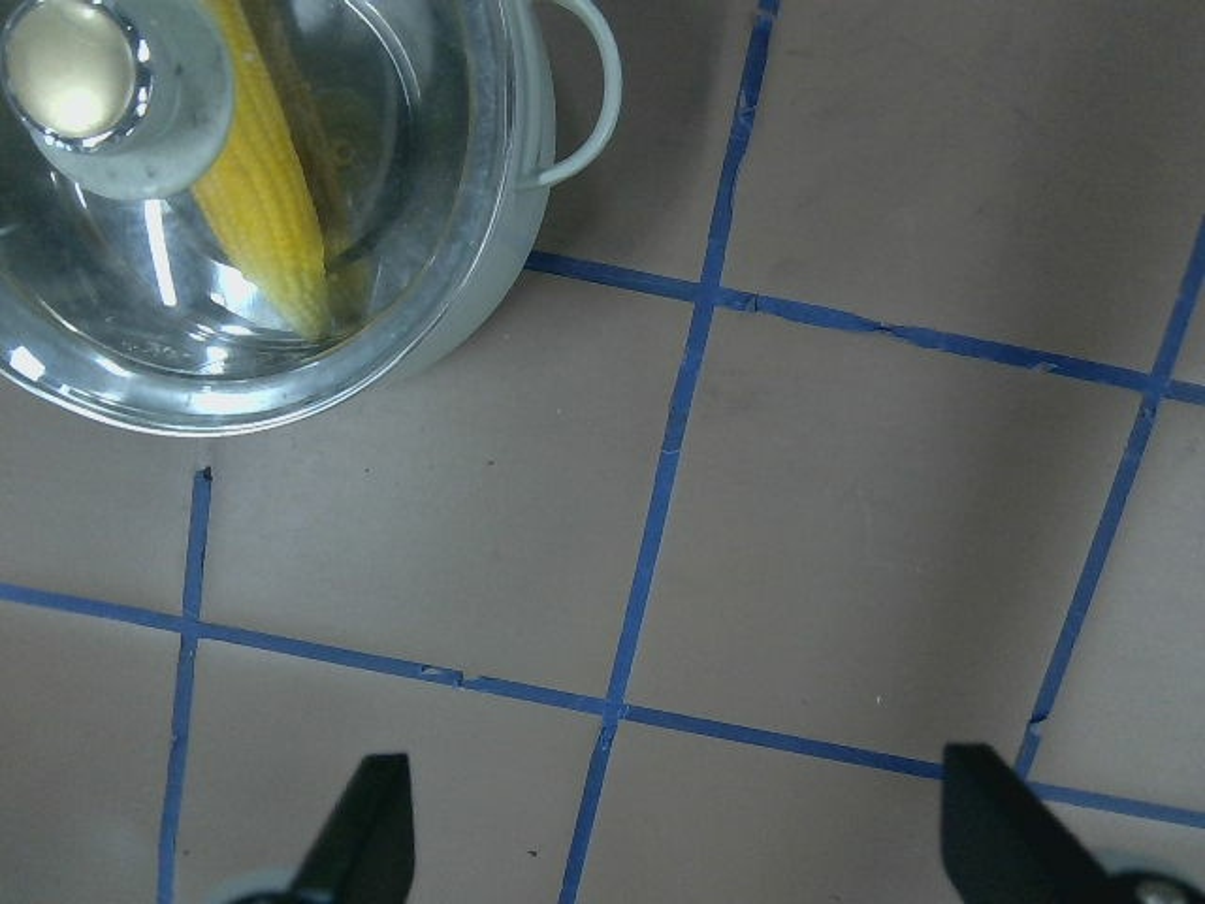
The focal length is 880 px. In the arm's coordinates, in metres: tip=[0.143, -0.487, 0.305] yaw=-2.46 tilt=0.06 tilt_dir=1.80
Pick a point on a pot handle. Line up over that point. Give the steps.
Pot handle: at (562, 170)
Where the gripper would land: (646, 463)
Gap right in the image ~ -0.032 m
Gap up in the image ~ 0.134 m
Image right, in the arm's axes = (cos(yaw), sin(yaw)) = (cos(-2.46), sin(-2.46)) = (-0.777, -0.630)
Image up, in the arm's axes = (-sin(yaw), cos(yaw)) = (0.630, -0.777)
Move = gap right * image right + gap up * image up = -0.032 * (-0.777, -0.630) + 0.134 * (0.630, -0.777) = (0.109, -0.084) m
Goal = tip + move = (0.143, -0.487) + (0.109, -0.084) = (0.252, -0.571) m
Distance to move = sqrt(0.109**2 + (-0.084)**2) = 0.138 m
Lined up already (within 0.02 m)? 0.138 >= 0.02, so no
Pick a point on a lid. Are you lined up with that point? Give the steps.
Lid: at (253, 189)
Where the gripper would land: (646, 463)
Gap right in the image ~ -0.143 m
Gap up in the image ~ 0.128 m
Image right, in the arm's axes = (cos(yaw), sin(yaw)) = (cos(-2.46), sin(-2.46)) = (-0.777, -0.630)
Image up, in the arm's axes = (-sin(yaw), cos(yaw)) = (0.630, -0.777)
Move = gap right * image right + gap up * image up = -0.143 * (-0.777, -0.630) + 0.128 * (0.630, -0.777) = (0.192, -0.009) m
Goal = tip + move = (0.143, -0.487) + (0.192, -0.009) = (0.335, -0.496) m
Distance to move = sqrt(0.192**2 + (-0.009)**2) = 0.192 m
Lined up (within 0.02 m)? 0.192 >= 0.02, so no
